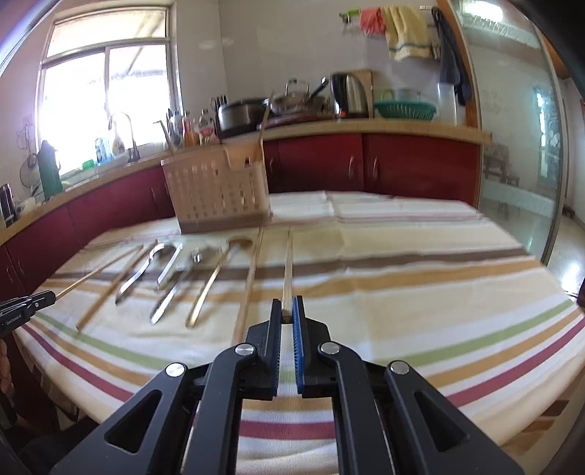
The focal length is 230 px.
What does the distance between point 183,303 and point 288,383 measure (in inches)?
5.72

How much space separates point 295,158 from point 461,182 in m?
0.586

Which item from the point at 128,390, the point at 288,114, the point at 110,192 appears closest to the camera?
the point at 128,390

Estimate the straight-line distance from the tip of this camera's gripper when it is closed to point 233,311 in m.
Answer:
0.090

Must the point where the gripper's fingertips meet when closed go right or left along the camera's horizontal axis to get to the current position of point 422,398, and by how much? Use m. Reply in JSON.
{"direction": "right", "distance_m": 0.043}

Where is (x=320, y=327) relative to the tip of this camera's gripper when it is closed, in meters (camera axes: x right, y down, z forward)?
(0.015, 0.000, -0.030)

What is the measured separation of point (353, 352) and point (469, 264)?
9.31 inches

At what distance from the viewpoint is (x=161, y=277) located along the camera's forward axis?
0.842ft

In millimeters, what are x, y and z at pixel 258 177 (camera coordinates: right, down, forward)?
(-43, -119, 348)

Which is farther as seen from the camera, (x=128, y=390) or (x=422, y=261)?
(x=422, y=261)

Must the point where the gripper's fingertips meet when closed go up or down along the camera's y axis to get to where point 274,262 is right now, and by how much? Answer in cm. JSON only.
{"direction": "up", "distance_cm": 2.2}

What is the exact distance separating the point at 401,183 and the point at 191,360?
2.278 ft

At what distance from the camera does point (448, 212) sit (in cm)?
34.8

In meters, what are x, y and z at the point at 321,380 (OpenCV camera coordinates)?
(0.013, 0.045, 0.067)

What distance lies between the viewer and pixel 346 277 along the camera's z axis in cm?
22.1

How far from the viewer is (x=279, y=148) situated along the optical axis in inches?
32.30

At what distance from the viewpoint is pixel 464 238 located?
258mm

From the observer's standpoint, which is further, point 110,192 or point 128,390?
point 110,192

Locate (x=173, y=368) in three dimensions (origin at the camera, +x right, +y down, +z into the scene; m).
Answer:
(-0.040, 0.042, 0.065)

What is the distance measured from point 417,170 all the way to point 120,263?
776 millimetres

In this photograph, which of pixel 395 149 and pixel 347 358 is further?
pixel 395 149

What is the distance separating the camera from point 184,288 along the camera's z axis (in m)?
0.241

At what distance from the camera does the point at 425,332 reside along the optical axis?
0.472 ft

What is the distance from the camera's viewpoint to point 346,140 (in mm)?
639

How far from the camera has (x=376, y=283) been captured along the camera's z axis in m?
0.207

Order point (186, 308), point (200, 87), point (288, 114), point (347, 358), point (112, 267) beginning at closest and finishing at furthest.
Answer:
point (347, 358), point (186, 308), point (112, 267), point (288, 114), point (200, 87)

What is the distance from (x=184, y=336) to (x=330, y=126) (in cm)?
71.3
